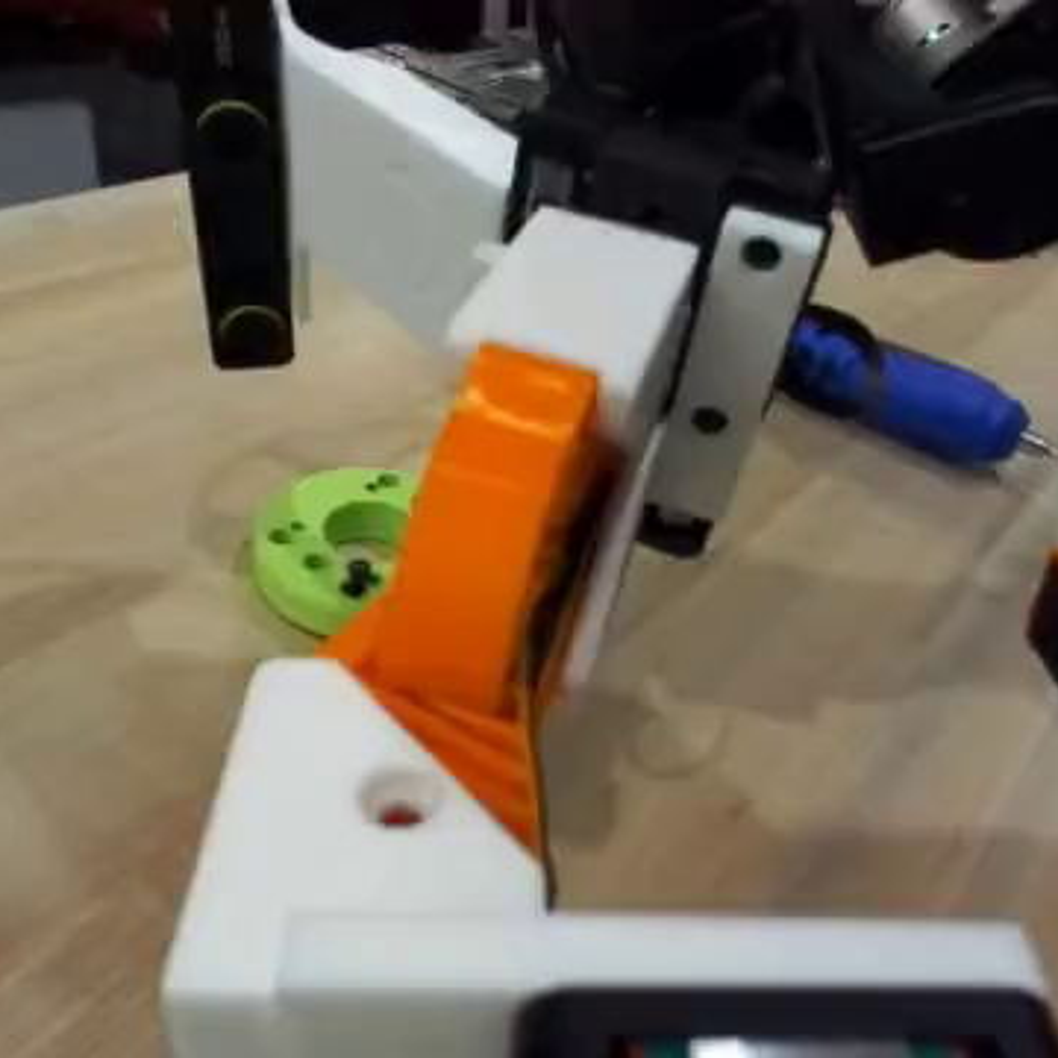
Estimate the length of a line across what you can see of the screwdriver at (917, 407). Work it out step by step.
Actual span ≈ 4.6 cm
Edge pixels: (902, 442), (938, 362)
Span in the image = sqrt((938 - 902)^2 + (442 - 362)^2) = 88 px
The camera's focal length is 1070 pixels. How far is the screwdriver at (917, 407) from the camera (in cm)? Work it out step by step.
Depth = focal length * actual span / span in the image = 1070 * 4.6 / 88 = 55.9 cm
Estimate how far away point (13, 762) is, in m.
0.33
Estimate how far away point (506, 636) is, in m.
0.12
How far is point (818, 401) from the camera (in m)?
0.60
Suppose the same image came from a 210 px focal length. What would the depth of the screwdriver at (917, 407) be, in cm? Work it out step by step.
Depth = focal length * actual span / span in the image = 210 * 4.6 / 88 = 11.0 cm
